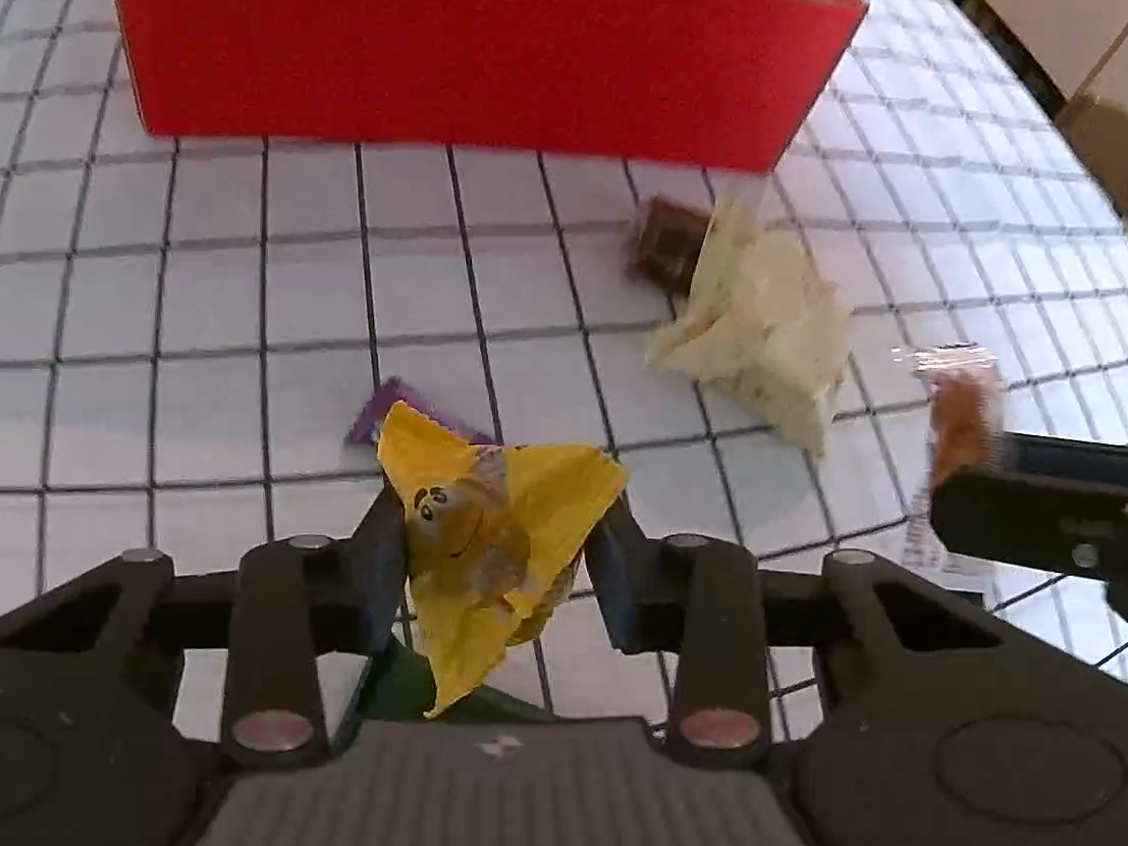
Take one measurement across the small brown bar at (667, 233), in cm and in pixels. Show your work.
Physical size ≈ 3.3 cm
Edges: (652, 284), (678, 201)
Size in pixels = √((678 - 652)² + (284 - 201)²) = 87 px
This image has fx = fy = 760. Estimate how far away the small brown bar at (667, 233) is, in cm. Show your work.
Distance from the camera = focal length × physical size / size in pixels = 760 × 3.3 / 87 = 28.8 cm
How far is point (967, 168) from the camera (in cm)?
38.5
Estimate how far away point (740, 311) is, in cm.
24.6
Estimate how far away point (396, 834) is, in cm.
4.8
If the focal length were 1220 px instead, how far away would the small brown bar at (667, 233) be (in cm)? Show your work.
Distance from the camera = focal length × physical size / size in pixels = 1220 × 3.3 / 87 = 46.3 cm
